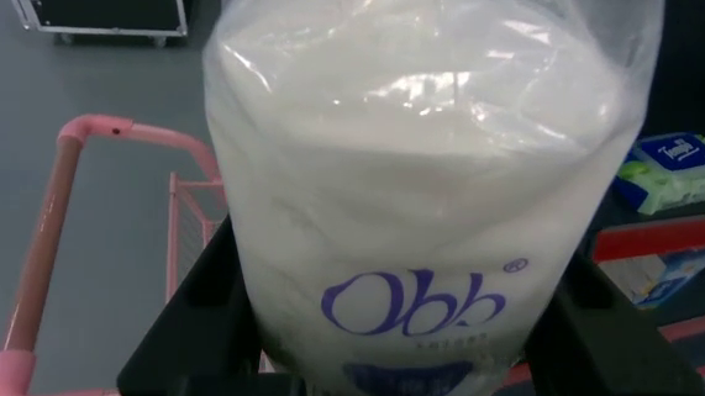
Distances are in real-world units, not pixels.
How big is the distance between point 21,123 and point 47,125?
0.108 metres

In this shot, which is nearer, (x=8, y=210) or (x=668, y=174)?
(x=668, y=174)

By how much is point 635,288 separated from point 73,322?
158.8 centimetres

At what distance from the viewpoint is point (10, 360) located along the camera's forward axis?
1.178 feet

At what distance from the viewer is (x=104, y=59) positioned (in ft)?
7.401

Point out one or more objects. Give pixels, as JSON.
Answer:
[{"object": "pink cart", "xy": [47, 246]}]

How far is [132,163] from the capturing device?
1.760 m

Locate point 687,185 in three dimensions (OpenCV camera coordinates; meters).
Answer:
(0.400, -0.015, 0.479)

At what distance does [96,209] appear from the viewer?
62.58 inches

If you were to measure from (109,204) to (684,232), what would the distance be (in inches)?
69.97

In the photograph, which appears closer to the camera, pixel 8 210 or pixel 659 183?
pixel 659 183

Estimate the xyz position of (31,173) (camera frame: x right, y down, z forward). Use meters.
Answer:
(-1.341, -0.103, 1.680)

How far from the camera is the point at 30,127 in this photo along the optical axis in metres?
1.849

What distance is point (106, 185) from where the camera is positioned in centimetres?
166.4

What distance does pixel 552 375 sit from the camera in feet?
0.298

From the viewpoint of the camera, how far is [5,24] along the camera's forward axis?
7.736 feet

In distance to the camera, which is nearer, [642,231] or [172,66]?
[642,231]
